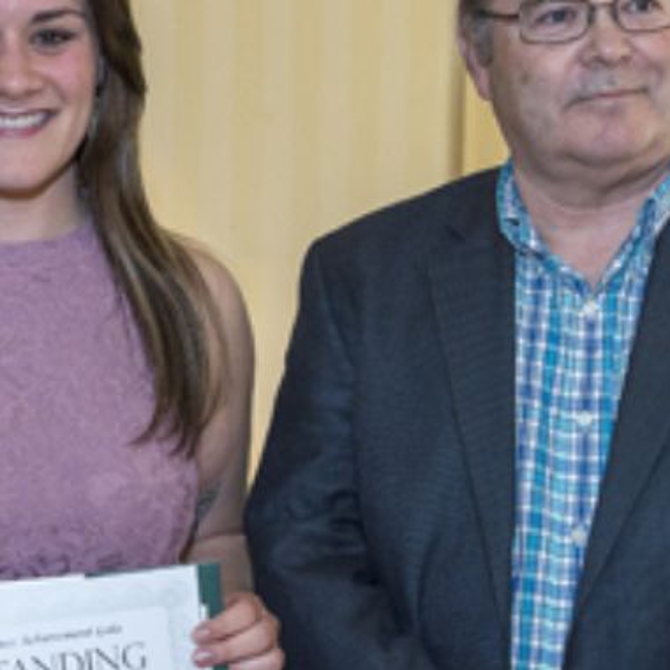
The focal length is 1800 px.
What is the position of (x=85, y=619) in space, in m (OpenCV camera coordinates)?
(-0.24, 0.27, 1.72)

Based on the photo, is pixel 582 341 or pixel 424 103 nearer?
pixel 582 341

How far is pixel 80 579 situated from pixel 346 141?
297cm

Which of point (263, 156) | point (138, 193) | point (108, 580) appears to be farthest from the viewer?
point (263, 156)

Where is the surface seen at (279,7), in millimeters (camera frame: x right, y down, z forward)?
(-137, -805, 4510)

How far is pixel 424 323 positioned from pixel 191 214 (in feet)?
8.68

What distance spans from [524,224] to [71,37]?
53cm

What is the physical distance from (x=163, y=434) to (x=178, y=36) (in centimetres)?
270

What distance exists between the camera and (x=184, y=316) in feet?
6.52

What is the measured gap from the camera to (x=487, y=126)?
15.3ft

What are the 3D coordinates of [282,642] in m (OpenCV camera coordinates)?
(-0.06, 0.33, 1.93)

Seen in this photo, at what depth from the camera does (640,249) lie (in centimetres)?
196

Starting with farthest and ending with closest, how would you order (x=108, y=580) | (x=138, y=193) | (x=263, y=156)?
(x=263, y=156) → (x=138, y=193) → (x=108, y=580)

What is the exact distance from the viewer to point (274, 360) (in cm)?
460

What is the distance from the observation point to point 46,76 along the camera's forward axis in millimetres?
1886

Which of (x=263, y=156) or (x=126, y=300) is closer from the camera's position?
(x=126, y=300)

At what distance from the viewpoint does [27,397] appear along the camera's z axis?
1.90 m

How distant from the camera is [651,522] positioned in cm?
182

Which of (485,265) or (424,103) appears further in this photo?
(424,103)

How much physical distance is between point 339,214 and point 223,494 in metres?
2.57

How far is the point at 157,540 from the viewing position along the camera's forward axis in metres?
1.91

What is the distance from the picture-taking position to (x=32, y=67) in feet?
6.16

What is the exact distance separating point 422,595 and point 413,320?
305 mm
